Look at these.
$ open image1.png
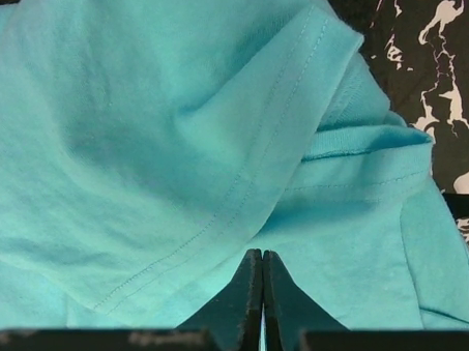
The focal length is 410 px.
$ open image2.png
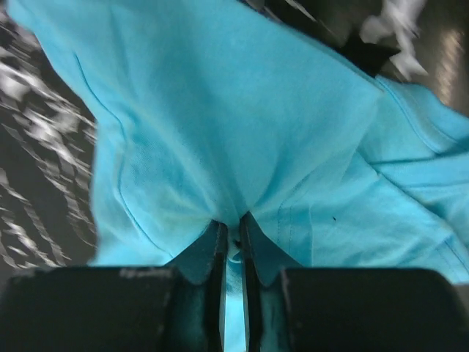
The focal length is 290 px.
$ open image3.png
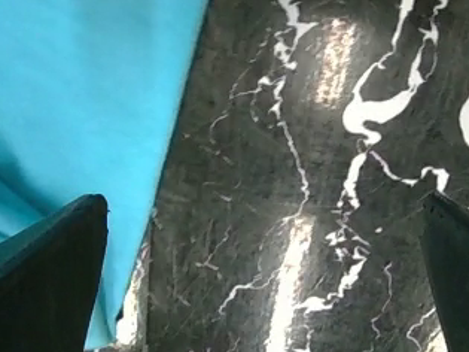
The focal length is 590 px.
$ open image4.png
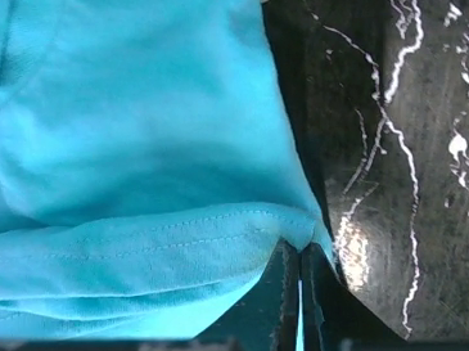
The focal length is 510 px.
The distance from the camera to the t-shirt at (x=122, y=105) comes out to 16.0 cm.
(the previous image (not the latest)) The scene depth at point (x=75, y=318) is 13.0 cm.
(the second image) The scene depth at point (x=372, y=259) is 14.6 cm.
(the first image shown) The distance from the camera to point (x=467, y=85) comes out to 17.8 cm.
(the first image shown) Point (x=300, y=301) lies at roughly 9.3 cm from the camera.
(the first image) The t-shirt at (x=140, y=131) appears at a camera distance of 16.0 cm.
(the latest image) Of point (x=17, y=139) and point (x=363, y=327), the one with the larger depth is point (x=17, y=139).
